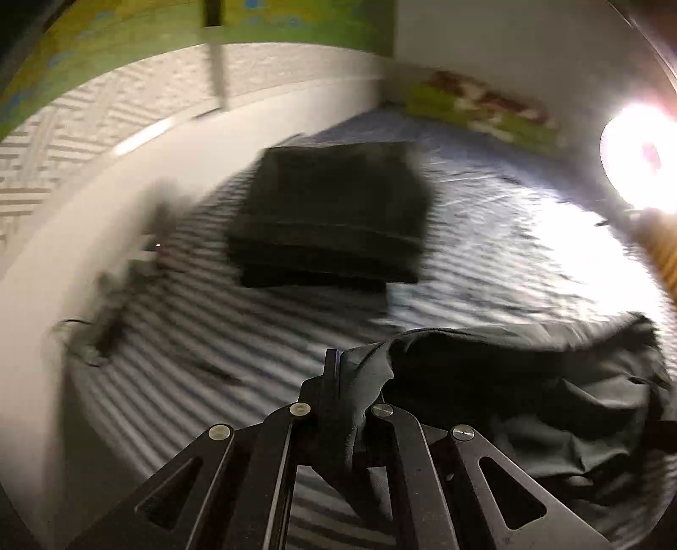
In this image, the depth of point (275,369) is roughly 282mm.
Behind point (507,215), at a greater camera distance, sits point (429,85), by 519mm.
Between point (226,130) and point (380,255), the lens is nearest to point (380,255).
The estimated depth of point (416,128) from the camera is 996mm.
